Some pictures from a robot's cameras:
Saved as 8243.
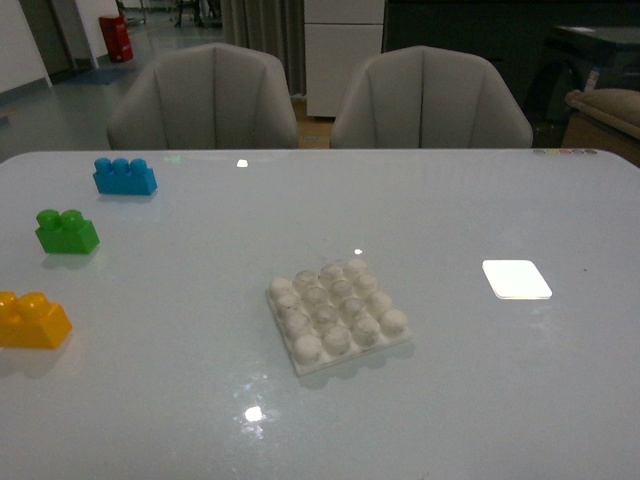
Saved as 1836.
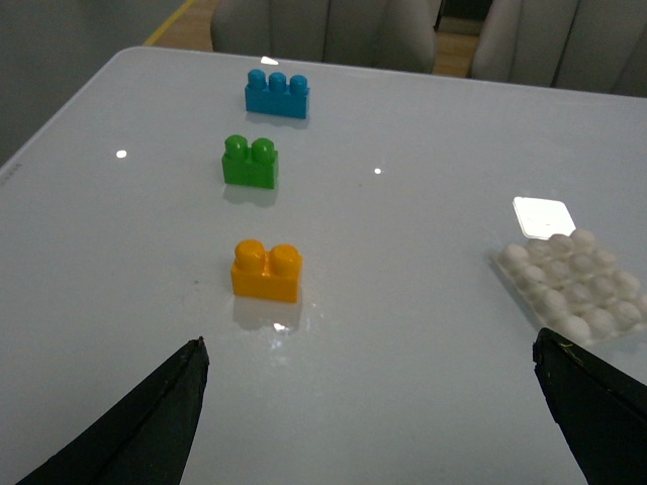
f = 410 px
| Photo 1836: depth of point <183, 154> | 563 millimeters |
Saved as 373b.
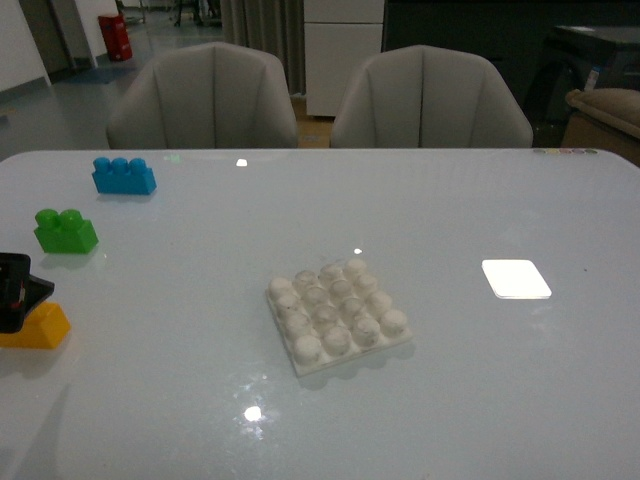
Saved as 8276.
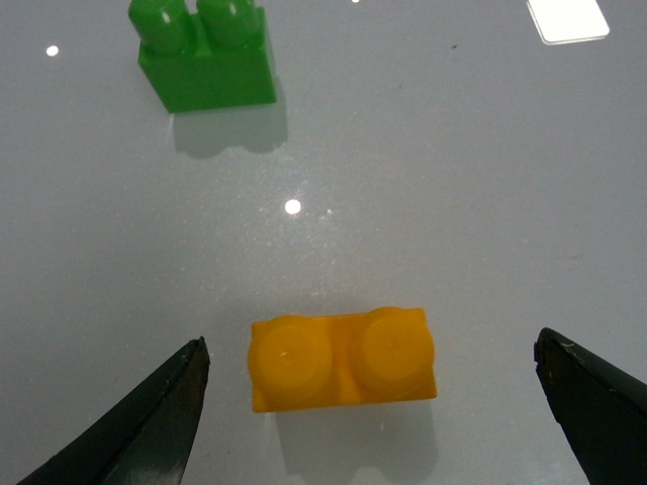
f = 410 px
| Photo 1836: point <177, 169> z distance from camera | 540 millimeters |
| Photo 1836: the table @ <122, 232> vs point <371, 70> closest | the table @ <122, 232> |
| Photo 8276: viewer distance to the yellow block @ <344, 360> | 137 millimeters |
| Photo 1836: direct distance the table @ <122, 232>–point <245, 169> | 160 millimeters |
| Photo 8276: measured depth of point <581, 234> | 208 millimeters |
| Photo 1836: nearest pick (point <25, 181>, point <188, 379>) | point <188, 379> |
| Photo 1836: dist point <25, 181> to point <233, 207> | 271 millimeters |
